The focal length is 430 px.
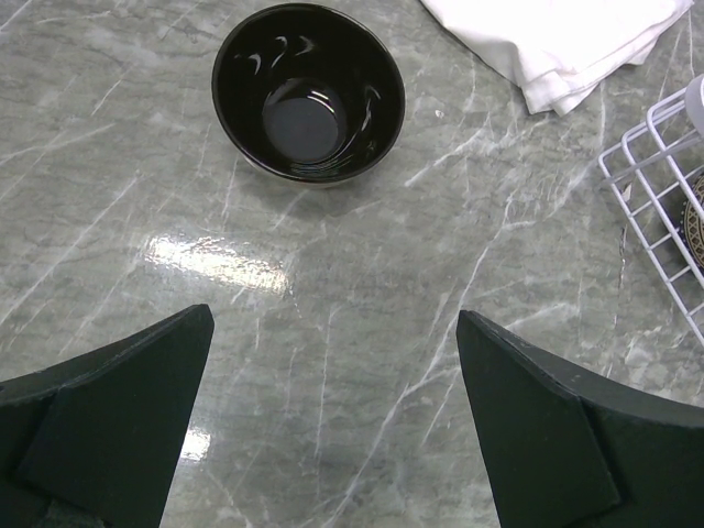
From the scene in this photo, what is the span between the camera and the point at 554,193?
0.35 m

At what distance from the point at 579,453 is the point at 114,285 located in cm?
27.3

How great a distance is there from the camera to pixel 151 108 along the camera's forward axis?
11.38 inches

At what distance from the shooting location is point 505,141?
34.3 centimetres

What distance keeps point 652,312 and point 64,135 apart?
1.501 feet

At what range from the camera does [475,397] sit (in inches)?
5.01

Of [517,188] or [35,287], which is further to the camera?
[517,188]

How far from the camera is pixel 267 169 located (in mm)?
238

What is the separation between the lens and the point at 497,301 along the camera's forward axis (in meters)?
0.32

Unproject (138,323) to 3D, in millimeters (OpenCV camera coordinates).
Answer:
(-133, 36, 269)

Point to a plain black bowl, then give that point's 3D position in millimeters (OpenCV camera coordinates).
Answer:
(309, 92), at (-28, -121, 299)

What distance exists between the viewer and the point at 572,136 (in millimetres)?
358

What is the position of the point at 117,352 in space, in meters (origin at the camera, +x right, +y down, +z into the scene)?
(-0.054, 0.020, 0.100)

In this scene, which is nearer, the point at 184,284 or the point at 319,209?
the point at 184,284

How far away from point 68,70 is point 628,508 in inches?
14.01

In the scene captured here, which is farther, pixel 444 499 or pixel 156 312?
pixel 444 499

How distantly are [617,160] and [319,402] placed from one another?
319 millimetres

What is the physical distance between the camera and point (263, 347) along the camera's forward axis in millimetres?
283
